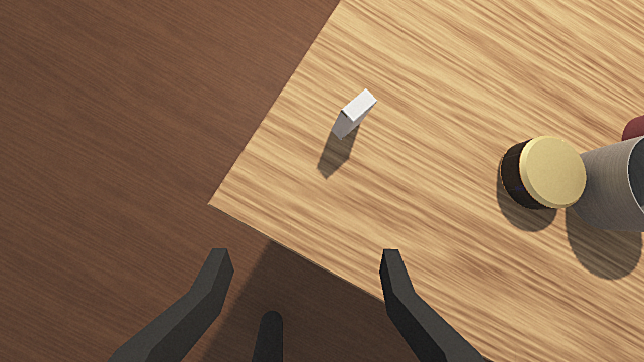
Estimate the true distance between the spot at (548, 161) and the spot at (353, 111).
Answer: 0.234 metres
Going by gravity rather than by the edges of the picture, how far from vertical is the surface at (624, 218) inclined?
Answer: 2°
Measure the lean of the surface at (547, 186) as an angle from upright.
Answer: 90°
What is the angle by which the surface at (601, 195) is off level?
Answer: 88°
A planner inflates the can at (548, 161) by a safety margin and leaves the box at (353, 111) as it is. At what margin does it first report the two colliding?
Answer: 0.180 metres
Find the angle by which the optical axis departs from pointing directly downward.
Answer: 13°
